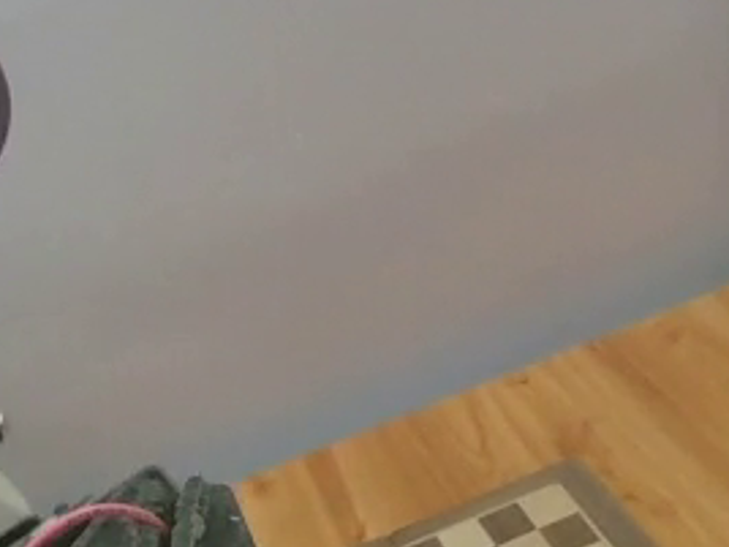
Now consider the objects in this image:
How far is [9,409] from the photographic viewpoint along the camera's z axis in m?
0.898

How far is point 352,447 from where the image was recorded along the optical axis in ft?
3.091

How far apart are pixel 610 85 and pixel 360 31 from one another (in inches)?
8.26

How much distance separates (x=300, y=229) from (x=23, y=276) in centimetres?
21.5

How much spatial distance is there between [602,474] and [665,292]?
0.795 feet

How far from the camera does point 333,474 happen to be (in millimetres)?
922

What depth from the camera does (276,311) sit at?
3.067 ft

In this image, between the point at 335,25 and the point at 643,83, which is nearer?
the point at 335,25

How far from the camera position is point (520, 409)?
3.069 ft

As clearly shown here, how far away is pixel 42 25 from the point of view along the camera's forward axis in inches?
30.75

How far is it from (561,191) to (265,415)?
30.0cm

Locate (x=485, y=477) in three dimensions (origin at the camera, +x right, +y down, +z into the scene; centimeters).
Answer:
(8.7, 15.3, 88.0)

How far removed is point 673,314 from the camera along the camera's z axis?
997 millimetres

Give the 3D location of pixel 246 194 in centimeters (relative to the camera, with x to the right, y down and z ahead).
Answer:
(-9.1, -5.8, 88.3)

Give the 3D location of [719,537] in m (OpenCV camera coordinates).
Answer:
(0.228, 0.173, 0.784)

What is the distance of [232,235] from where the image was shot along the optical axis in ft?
2.927

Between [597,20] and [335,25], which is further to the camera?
[597,20]

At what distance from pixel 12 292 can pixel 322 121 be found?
0.264 meters

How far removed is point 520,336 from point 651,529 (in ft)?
0.827

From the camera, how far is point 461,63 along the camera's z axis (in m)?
0.891
